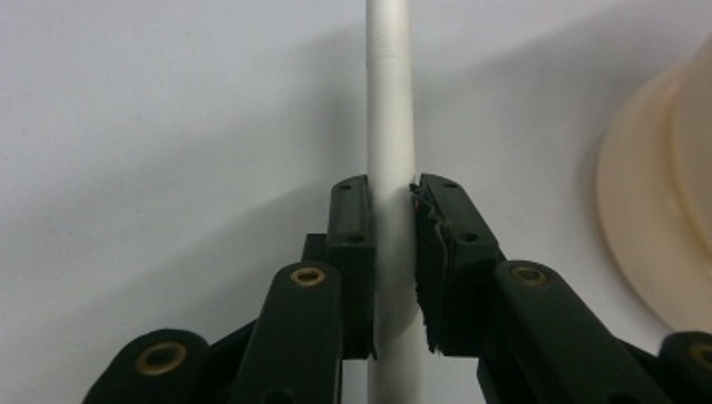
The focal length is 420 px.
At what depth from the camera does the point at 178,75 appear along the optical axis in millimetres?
145

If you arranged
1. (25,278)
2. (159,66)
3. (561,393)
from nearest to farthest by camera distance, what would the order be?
1. (561,393)
2. (25,278)
3. (159,66)

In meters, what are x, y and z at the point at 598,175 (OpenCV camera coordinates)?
(0.079, -0.009, 0.136)

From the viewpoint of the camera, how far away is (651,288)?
0.118 metres

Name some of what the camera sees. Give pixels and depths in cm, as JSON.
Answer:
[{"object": "white pen", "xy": [389, 112], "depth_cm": 11.2}, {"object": "holder", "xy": [705, 188], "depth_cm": 9.5}]

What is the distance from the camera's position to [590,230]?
136 mm

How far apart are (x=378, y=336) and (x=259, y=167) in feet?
0.229

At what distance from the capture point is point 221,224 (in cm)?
13.0

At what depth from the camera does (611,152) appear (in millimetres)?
130

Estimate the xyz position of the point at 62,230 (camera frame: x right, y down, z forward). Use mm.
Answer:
(-91, 9, 127)

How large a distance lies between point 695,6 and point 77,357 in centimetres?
25.4

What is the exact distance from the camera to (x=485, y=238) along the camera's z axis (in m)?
0.078

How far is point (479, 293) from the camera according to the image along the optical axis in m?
0.077

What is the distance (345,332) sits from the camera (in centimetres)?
8.0

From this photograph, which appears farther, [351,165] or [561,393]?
[351,165]

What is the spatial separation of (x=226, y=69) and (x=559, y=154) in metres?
0.121

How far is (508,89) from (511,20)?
3.1 centimetres

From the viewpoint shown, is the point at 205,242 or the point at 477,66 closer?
the point at 205,242
